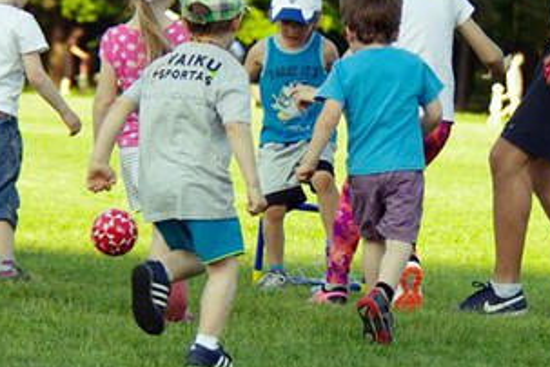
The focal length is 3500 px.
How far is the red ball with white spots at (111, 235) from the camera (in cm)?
1576.4
